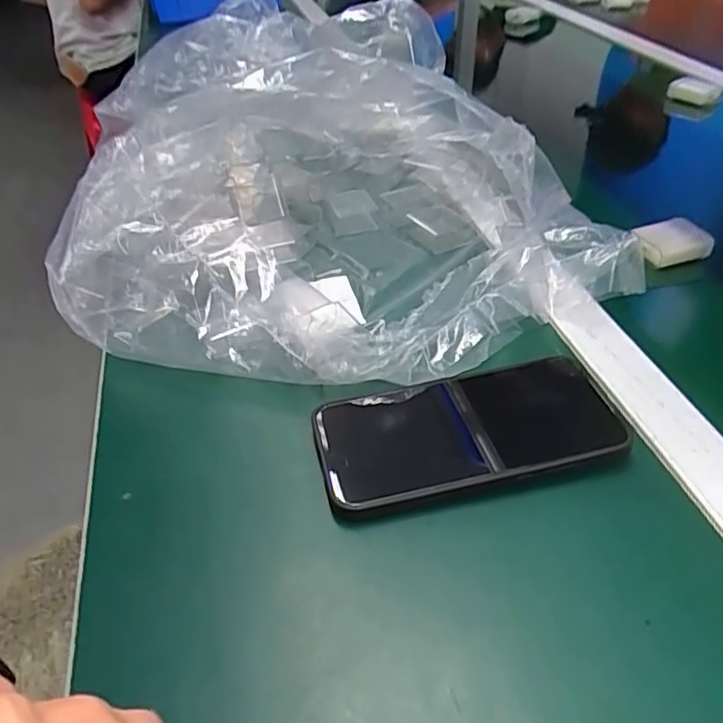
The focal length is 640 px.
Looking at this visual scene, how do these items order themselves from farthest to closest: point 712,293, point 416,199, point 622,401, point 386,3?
point 712,293
point 386,3
point 416,199
point 622,401

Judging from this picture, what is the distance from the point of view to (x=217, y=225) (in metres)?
0.455

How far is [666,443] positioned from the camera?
1.147 ft

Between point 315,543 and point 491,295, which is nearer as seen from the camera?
point 315,543

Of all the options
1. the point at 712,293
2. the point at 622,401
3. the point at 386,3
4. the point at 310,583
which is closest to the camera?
the point at 310,583

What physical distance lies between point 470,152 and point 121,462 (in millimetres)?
417

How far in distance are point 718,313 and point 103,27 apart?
2.095 metres

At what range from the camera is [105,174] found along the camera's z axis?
0.452 meters

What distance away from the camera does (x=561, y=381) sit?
36.6cm

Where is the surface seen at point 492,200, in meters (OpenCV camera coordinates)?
(0.114, -0.139, 0.551)

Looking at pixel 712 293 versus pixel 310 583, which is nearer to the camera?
pixel 310 583

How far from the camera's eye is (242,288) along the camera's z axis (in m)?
0.427

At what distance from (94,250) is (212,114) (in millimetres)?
146

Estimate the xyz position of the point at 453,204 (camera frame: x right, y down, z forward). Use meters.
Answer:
(0.080, -0.136, 0.553)

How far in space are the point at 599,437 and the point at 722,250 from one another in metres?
1.825

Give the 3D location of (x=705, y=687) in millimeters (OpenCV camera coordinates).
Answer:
(142, 135, 264)

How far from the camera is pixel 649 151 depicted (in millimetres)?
1756

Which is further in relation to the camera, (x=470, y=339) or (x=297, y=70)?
(x=297, y=70)

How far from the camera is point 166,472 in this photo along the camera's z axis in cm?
34.9

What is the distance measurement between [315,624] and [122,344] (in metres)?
0.221

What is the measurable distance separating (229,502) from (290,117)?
1.039 feet

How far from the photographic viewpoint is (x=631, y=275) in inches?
16.90

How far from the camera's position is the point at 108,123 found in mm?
603
